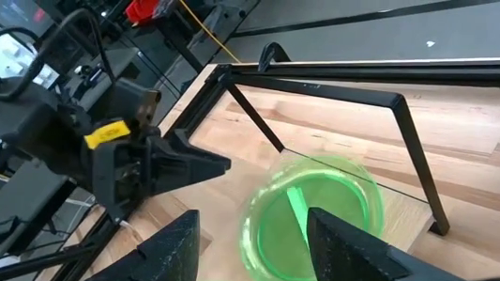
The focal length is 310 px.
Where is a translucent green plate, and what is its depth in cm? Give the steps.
Position in the image: (325, 182)
Edges: (253, 276), (364, 170)
Apparent size = sqrt((364 - 253)^2 + (276 - 170)^2) = 153 px
True size ≈ 15.8 cm
Depth = focal length * true size / apparent size = 310 * 15.8 / 153 = 32.0 cm
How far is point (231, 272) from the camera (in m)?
0.349
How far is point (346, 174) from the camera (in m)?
0.322
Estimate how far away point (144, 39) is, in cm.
334.6
